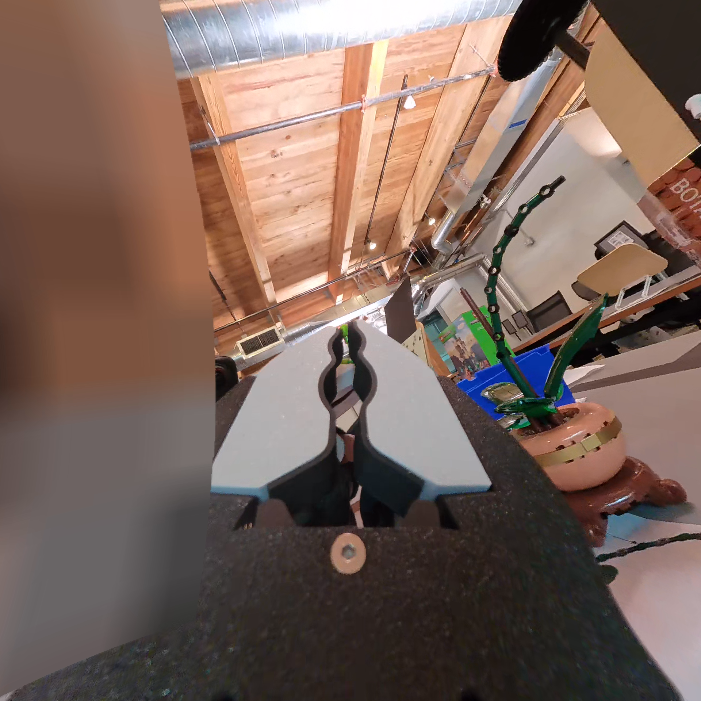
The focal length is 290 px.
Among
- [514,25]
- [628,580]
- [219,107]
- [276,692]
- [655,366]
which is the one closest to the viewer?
[276,692]

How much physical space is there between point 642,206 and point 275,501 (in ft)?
1.116

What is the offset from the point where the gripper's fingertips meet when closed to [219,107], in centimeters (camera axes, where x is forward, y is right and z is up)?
(180.4, -86.8, 160.1)

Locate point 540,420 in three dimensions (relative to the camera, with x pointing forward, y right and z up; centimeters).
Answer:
(23.6, 15.2, -5.6)

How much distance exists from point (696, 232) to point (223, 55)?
197.7cm

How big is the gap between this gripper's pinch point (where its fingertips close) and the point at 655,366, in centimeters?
56.3

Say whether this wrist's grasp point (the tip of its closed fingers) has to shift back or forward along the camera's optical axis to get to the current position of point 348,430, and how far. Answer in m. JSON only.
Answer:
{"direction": "forward", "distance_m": 0.043}

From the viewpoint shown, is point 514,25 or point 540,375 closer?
point 540,375

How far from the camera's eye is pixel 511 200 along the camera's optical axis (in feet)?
16.351

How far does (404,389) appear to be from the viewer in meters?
0.089

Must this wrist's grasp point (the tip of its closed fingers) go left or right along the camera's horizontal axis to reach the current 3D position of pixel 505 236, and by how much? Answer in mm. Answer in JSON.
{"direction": "right", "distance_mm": 122}

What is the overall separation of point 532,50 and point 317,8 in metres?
1.047

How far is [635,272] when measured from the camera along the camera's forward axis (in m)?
1.569

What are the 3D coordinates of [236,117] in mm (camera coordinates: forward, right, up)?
(2377, -922, 1887)

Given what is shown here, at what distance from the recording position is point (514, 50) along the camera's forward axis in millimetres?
1279

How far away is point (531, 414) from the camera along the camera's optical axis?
9.12 inches

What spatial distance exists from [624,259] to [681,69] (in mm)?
1745

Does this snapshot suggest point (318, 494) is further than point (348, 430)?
No

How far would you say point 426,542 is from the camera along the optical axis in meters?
0.051

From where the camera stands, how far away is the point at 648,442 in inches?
10.85

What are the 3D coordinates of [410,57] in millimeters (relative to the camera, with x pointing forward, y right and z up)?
(2653, 538, 2643)

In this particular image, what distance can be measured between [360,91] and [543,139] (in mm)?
2983

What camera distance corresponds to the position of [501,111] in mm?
2921

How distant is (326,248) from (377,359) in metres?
4.832

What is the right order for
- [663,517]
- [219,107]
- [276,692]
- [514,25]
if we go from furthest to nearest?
[219,107]
[514,25]
[663,517]
[276,692]

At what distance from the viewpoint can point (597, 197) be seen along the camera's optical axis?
3.902m

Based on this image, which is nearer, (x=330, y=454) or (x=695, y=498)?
(x=330, y=454)
